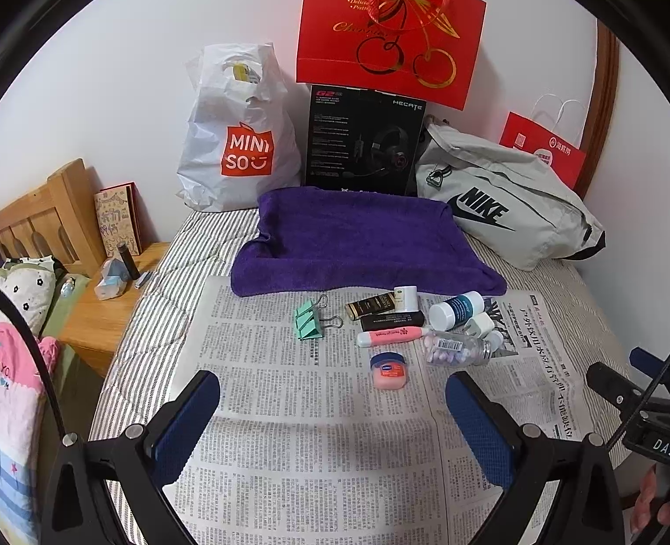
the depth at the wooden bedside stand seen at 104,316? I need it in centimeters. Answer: 46 centimeters.
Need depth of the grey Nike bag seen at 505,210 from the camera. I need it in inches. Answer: 16 inches.
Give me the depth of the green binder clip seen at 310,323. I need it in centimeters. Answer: 29 centimeters.
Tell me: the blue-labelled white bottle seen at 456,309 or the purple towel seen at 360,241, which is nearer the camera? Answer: The blue-labelled white bottle.
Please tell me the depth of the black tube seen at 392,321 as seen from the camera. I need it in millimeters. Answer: 310 millimeters.
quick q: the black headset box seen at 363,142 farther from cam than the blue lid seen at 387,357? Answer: Yep.
